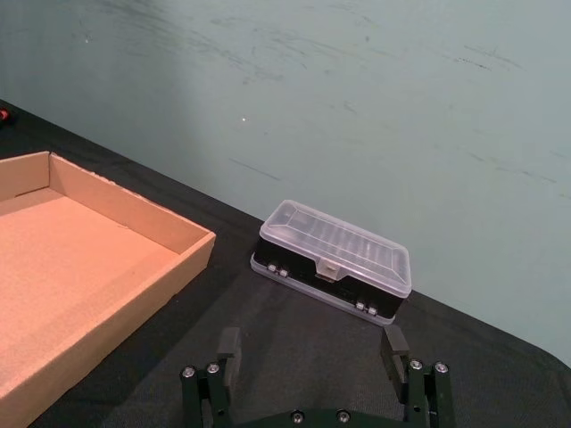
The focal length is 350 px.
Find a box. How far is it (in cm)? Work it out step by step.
Pixel: (335, 262)
Endpoints: (260, 231), (409, 293)
Size in pixels = √((409 − 260)² + (293 − 231)²) = 161 px
Physical size ≈ 15.1 cm
Distance from the camera = focal length × physical size ÷ size in pixels = 350 × 15.1 ÷ 161 = 32.8 cm
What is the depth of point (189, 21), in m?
0.674
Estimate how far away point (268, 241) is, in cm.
34.0
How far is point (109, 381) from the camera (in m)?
0.215
